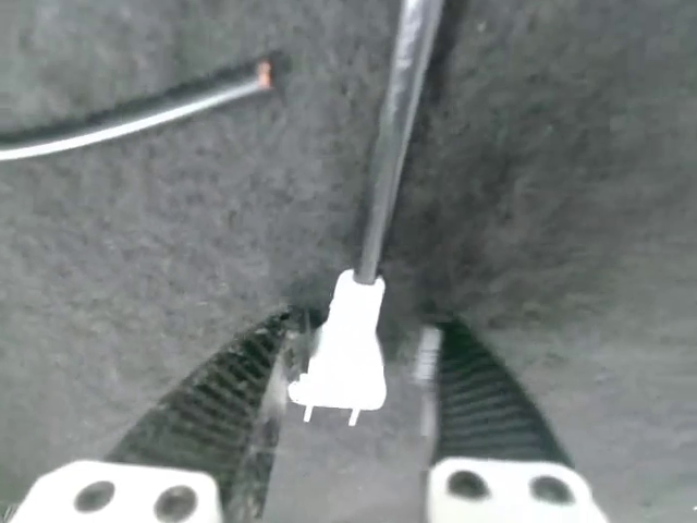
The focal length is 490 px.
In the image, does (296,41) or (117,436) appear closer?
(296,41)

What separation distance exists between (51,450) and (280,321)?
0.132 m

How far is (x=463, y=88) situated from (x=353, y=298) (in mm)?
48

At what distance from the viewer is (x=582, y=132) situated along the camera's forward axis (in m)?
0.074

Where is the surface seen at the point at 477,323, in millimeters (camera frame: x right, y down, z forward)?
(30, 15, 109)

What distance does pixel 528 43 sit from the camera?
0.216 ft

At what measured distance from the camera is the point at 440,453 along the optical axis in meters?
0.082

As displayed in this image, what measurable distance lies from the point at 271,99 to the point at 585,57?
4.4 cm

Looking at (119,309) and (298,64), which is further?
(119,309)

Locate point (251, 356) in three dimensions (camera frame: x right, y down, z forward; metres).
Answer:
(-0.019, 0.021, 0.104)

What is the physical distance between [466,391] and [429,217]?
0.034 metres

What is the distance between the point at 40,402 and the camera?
0.513 ft

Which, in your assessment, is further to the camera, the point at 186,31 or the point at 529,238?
the point at 529,238

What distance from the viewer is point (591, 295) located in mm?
100

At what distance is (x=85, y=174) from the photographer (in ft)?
0.292

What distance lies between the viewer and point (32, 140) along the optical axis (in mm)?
84

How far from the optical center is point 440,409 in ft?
0.296

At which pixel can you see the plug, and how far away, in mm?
(350, 354), 112 mm
